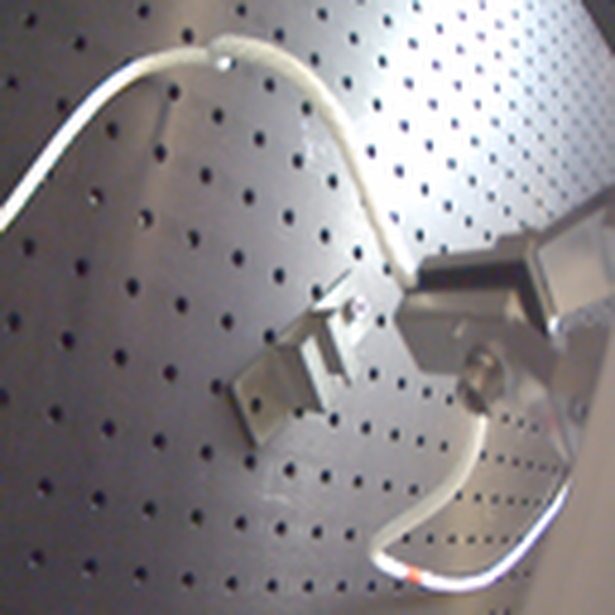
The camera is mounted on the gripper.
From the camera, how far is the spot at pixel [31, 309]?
Roughly 192 mm from the viewpoint.
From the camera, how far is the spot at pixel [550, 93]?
Roughly 435 mm from the viewpoint.
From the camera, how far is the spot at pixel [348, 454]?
Roughly 289 mm from the viewpoint.
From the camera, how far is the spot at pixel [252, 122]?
Roughly 254 mm from the viewpoint.
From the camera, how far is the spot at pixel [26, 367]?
Roughly 190 mm from the viewpoint.
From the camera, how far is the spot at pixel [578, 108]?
Roughly 473 mm from the viewpoint.
